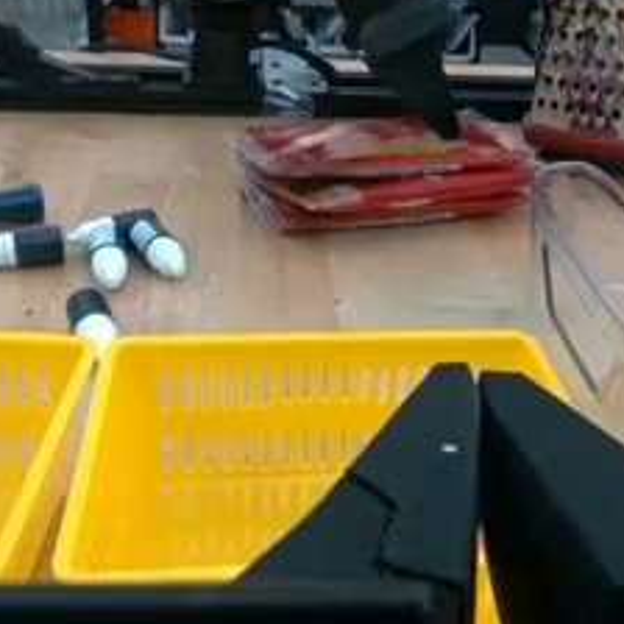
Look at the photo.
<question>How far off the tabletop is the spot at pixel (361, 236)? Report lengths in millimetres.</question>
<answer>0 millimetres</answer>
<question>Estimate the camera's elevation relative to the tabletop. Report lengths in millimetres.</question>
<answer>241 millimetres</answer>
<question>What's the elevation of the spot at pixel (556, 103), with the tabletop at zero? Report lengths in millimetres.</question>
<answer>38 millimetres</answer>
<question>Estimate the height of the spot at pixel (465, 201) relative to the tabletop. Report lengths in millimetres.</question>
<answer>15 millimetres</answer>
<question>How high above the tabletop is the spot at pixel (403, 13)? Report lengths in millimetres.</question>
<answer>121 millimetres</answer>
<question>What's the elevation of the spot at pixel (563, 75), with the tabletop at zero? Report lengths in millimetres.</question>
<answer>60 millimetres</answer>
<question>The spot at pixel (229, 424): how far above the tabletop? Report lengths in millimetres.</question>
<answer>33 millimetres</answer>
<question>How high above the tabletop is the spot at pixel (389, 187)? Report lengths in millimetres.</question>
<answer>27 millimetres</answer>
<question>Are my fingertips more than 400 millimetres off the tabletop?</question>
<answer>no</answer>
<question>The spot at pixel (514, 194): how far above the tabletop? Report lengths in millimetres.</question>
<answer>15 millimetres</answer>
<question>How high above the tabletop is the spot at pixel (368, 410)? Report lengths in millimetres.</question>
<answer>36 millimetres</answer>
